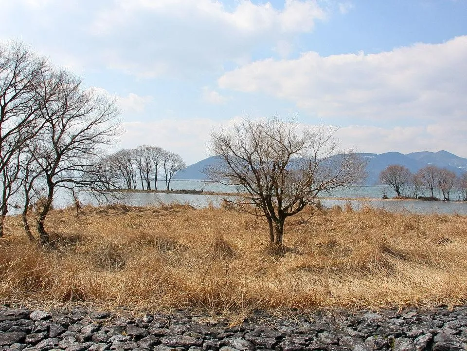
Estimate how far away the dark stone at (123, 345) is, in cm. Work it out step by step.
Endpoints: (110, 346), (137, 346)
True span ≈ 25.8 cm
Span in the image = 137 − 110 = 27 px
Focal length ≈ 330 px
Depth = focal length × true span / span in the image = 330 × 25.8 / 27 = 315.3 cm
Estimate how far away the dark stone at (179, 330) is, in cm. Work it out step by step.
Endpoints: (169, 328), (187, 328)
True span ≈ 20.1 cm
Span in the image = 187 − 169 = 18 px
Depth = focal length × true span / span in the image = 330 × 20.1 / 18 = 368.5 cm
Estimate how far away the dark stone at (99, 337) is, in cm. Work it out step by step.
Endpoints: (92, 337), (108, 337)
True span ≈ 17.2 cm
Span in the image = 108 − 92 = 16 px
Depth = focal length × true span / span in the image = 330 × 17.2 / 16 = 354.8 cm
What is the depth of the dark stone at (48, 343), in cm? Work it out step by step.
Endpoints: (35, 346), (59, 341)
True span ≈ 24.2 cm
Span in the image = √((59 − 35)² + (346 − 341)²) = 25 px
Depth = focal length × true span / span in the image = 330 × 24.2 / 25 = 319.4 cm
